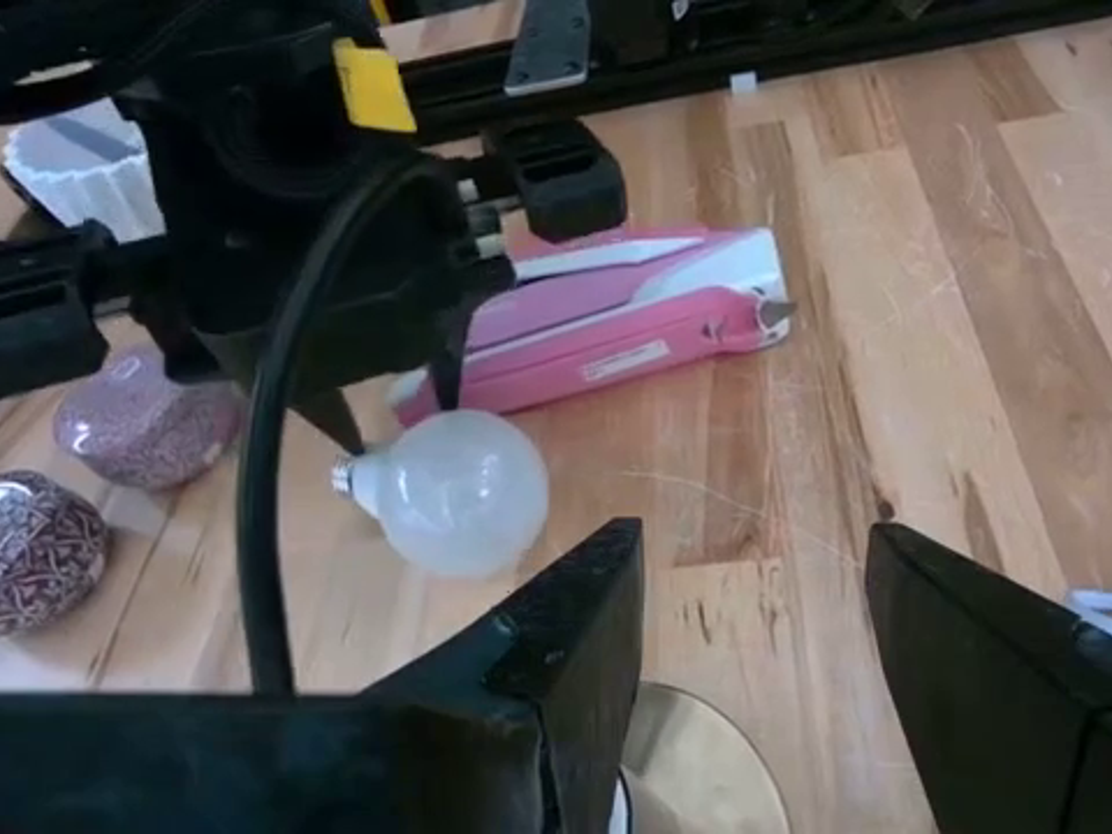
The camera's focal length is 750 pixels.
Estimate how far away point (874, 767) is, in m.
0.214
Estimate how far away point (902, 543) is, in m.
0.096
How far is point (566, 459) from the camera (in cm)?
30.1
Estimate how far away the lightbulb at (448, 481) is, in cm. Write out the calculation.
Real span ≈ 5.7 cm
Edge pixels: (400, 433), (520, 552)
Apparent span = sqrt((520 - 400)^2 + (552 - 433)^2) = 169 px
Depth = focal length * real span / apparent span = 750 * 5.7 / 169 = 25.3 cm
